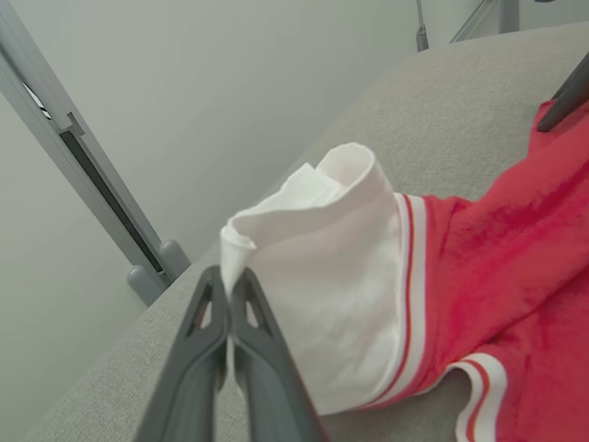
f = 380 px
Q: Tell me the distance from the viewpoint to pixel x=553, y=419. Give it in centimetres. A rough figure will do. Leave out the unit.
A: 17
Q: Camera distance of pixel x=109, y=226? Give it in centimetres. A rough figure will do. Leave out the unit.
A: 58
Q: Pixel x=82, y=149 is how far from the camera? Give it in centimetres. A rough figure will do. Leave out the unit.
A: 53
Q: Let me know the depth of pixel x=81, y=92. Give it in centimetres. A rough figure will do. Leave out the unit.
A: 51
